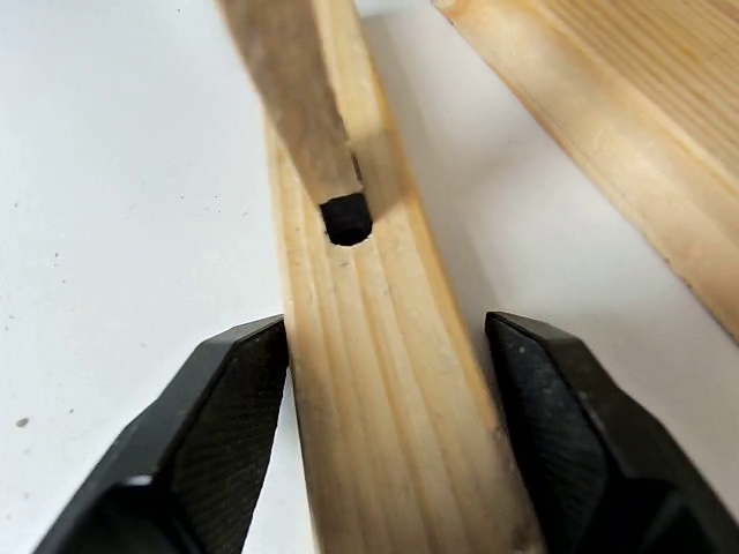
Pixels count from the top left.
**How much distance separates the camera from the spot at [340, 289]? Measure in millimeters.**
That's 85 mm.

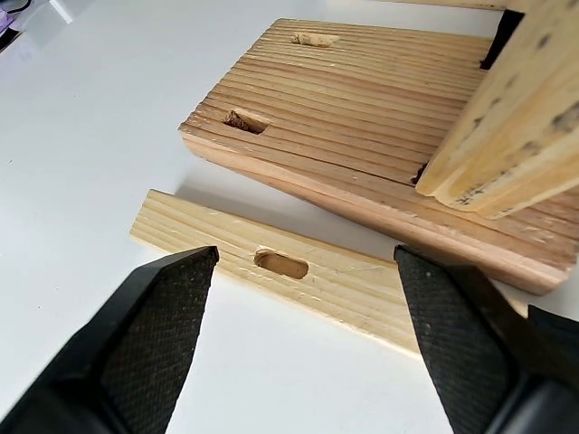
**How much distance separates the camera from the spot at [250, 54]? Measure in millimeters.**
That's 235 mm.

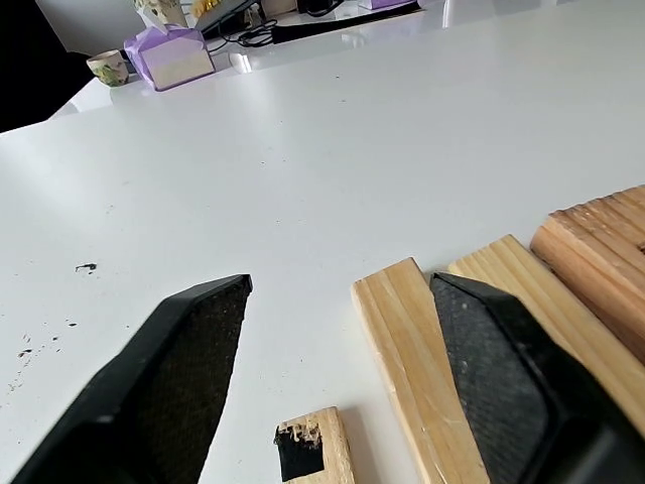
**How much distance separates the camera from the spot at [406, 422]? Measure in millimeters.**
That's 120 mm.

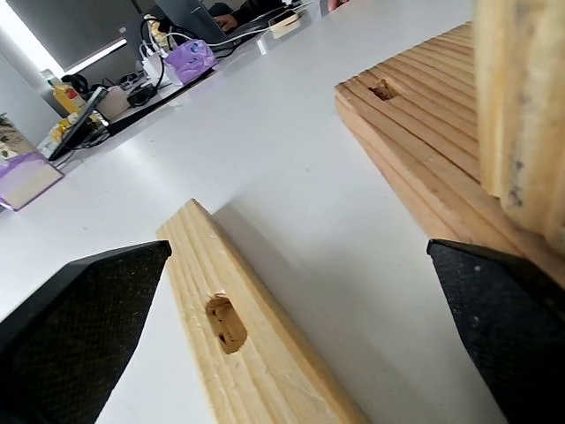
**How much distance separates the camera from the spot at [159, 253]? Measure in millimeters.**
That's 91 mm.

